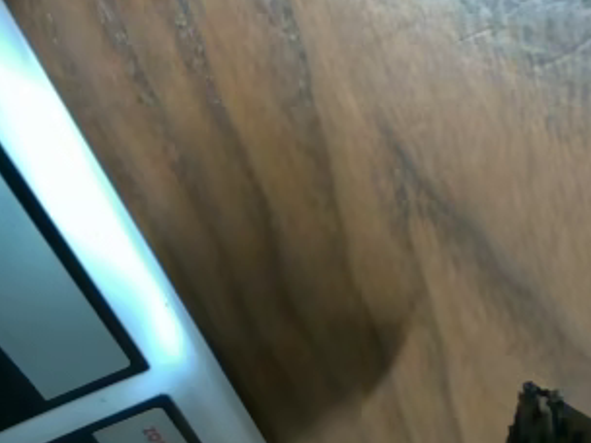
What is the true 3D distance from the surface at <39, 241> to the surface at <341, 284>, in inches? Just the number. 2.1
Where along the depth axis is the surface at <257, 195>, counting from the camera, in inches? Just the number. 3.9
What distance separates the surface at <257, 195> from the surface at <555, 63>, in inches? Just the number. 1.9
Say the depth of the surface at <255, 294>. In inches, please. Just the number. 4.3
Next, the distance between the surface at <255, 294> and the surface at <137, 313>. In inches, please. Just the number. 1.0
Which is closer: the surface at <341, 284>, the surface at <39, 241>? surface at <39, 241>
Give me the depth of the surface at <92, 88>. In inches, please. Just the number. 3.4
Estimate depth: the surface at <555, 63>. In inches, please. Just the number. 3.8
